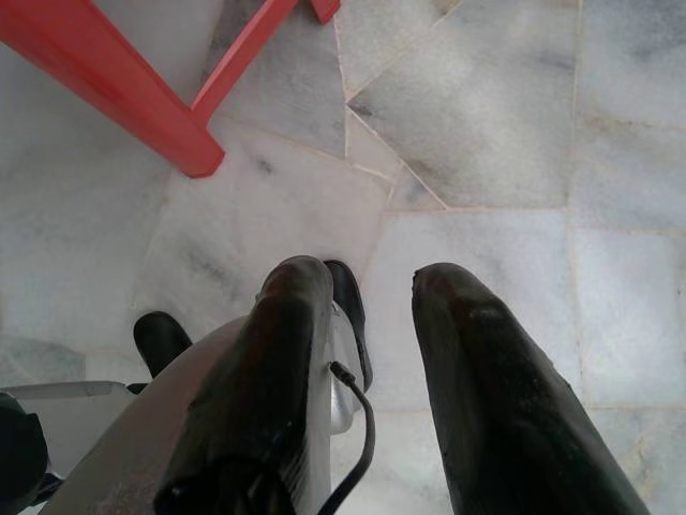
how far the spot at (327,285) from the stool leg at (119,81)
I need it in millimeters. A rough figure will do. Spell it out.
Three hundred sixty-four millimetres
the spot at (476,232) vs the stool leg at (119,81), which is further away
The spot at (476,232)
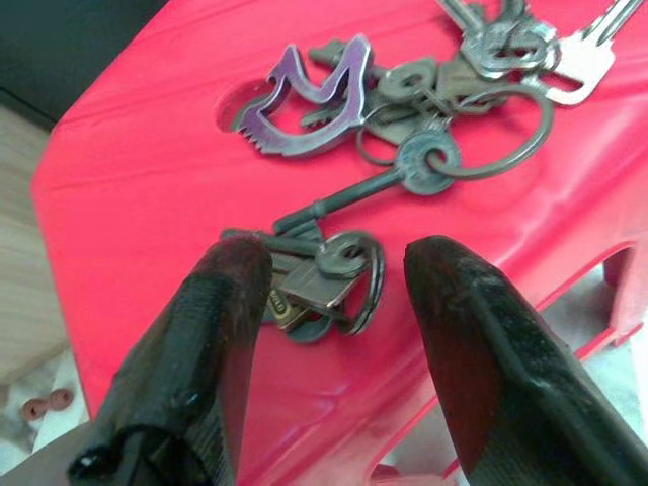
how far the keys at (405,152) from the spot at (181,318)
I need it in millimeters. A rough figure will do. Spell it out.
Eighty-two millimetres
the keys at (405,152) vs the spot at (264,112), which is further away
The spot at (264,112)
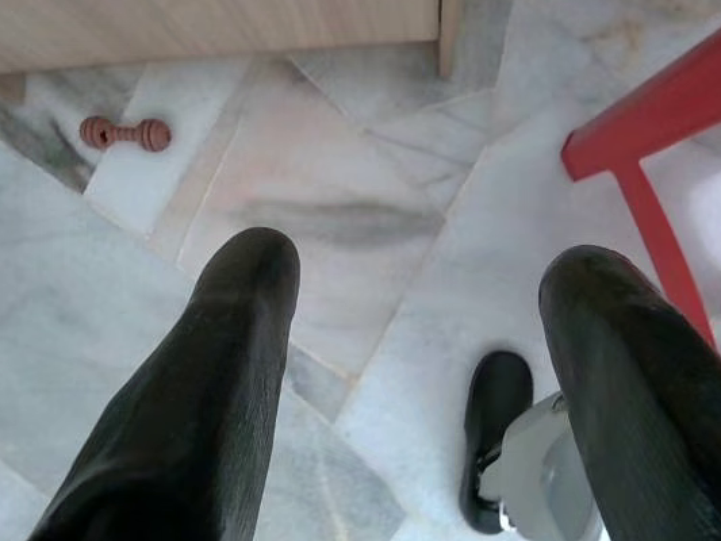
how far the spot at (303,156) from the small brown dumbbell toy at (126,133)
I need it in millimeters. A rough figure will do. Spell it out.
Two hundred twenty-nine millimetres
